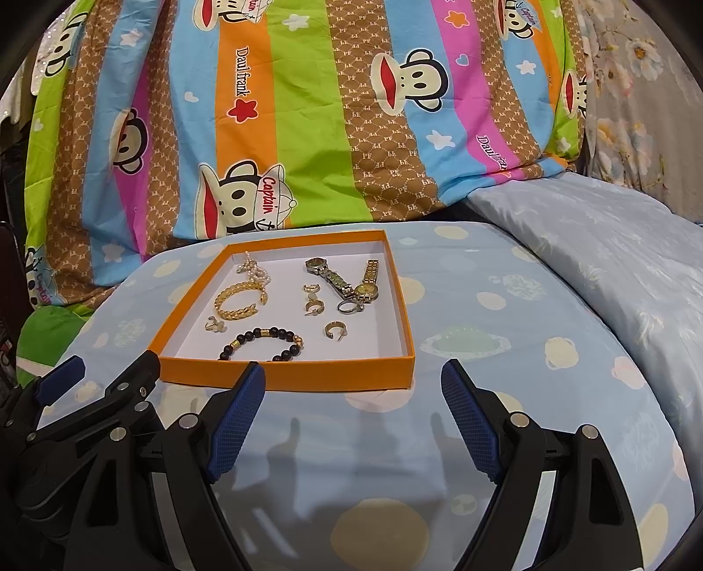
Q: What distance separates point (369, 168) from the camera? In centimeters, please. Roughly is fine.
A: approximately 50 centimeters
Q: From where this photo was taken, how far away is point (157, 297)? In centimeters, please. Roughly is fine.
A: approximately 30 centimeters
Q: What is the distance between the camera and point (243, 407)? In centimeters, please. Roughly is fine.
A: approximately 8 centimeters
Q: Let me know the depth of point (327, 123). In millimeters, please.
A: approximately 482 millimeters
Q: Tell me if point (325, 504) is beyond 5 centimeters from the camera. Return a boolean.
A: true
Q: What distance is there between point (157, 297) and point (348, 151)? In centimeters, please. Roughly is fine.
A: approximately 43 centimeters
